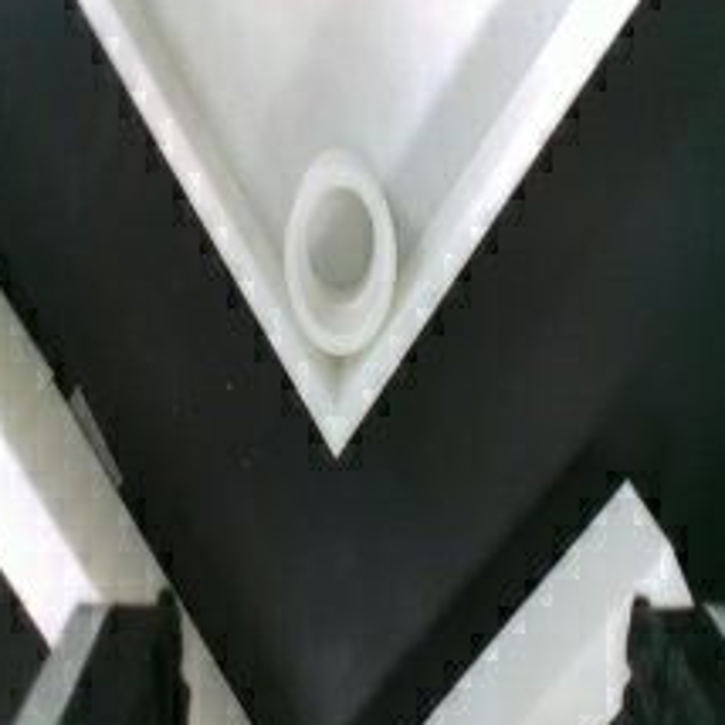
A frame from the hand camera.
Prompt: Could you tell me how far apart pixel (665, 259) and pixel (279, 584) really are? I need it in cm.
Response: 16.1

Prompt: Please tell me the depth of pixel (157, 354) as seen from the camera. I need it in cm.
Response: 19.7

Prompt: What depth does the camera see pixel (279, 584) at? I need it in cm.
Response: 21.3

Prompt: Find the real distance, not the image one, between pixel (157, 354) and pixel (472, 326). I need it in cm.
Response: 11.6

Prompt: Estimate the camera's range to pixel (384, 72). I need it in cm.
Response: 18.6

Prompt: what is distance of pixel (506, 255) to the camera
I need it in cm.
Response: 19.4

